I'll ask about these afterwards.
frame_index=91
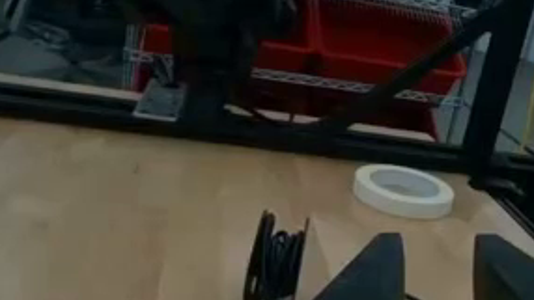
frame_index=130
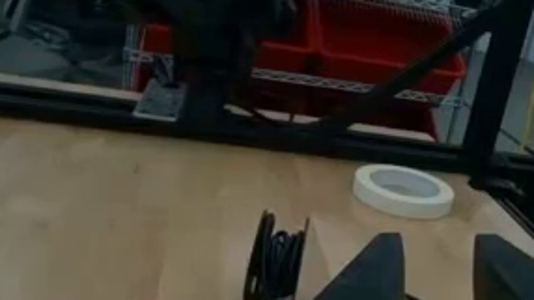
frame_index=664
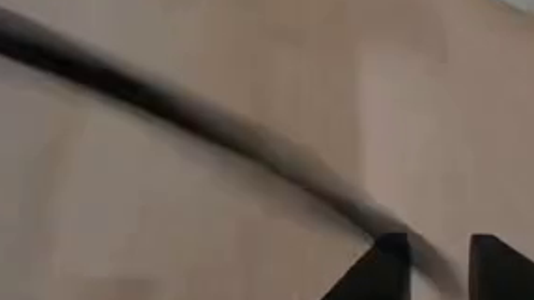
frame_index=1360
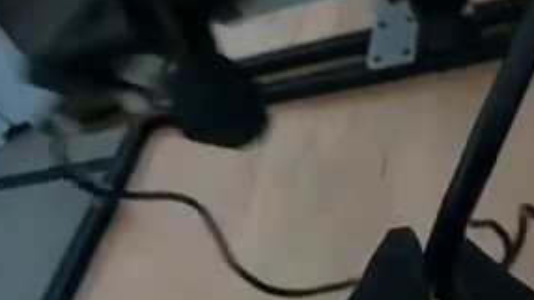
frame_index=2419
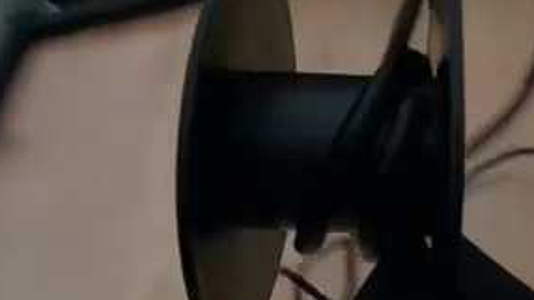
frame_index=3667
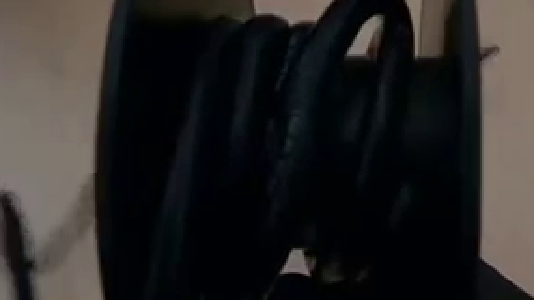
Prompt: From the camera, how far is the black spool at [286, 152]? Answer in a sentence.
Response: The distance between the camera and the black spool at [286, 152] comes out to 0.083 m.

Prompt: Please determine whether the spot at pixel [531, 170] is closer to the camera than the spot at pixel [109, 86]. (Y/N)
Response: N

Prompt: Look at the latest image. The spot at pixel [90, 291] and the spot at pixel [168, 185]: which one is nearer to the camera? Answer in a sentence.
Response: In the comparison between the spot at pixel [90, 291] and the spot at pixel [168, 185], the closer to the camera is the spot at pixel [168, 185].

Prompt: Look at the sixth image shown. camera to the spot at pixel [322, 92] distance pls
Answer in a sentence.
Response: The spot at pixel [322, 92] sits 0.084 m from the camera.

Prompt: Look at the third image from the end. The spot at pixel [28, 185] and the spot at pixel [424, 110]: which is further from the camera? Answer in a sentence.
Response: Measured from the camera, the farther of the spot at pixel [28, 185] and the spot at pixel [424, 110] is the spot at pixel [28, 185].

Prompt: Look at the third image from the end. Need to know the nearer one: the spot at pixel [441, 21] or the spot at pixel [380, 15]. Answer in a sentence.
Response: In the depth comparison of the spot at pixel [441, 21] and the spot at pixel [380, 15], the closer one is the spot at pixel [441, 21].

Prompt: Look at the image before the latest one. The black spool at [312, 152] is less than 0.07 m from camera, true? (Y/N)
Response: N

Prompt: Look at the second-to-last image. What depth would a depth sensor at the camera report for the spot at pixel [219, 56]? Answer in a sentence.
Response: The spot at pixel [219, 56] sits 0.116 m from the camera.

